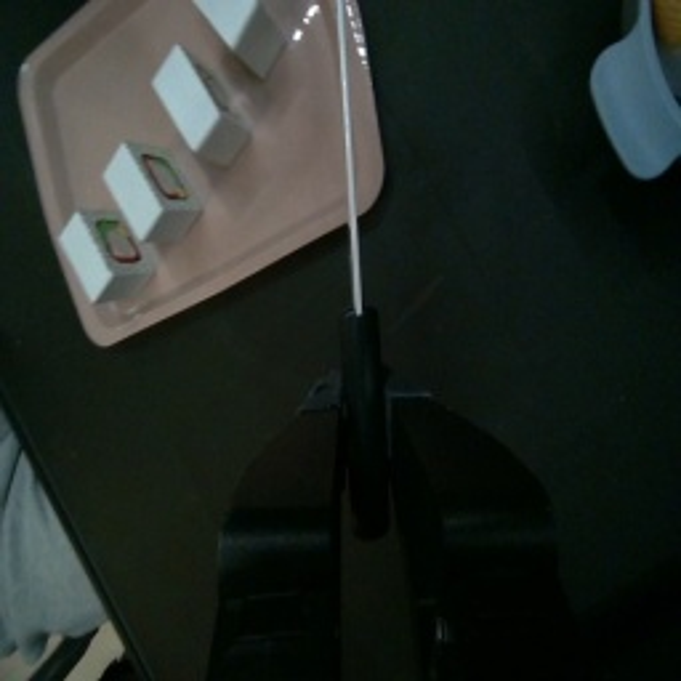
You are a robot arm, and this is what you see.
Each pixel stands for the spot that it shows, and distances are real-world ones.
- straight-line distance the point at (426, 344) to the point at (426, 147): 3.3 in.
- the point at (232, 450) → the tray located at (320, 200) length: 5.4 in.
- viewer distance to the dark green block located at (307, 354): Not in view.
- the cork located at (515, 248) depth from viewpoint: Not found.
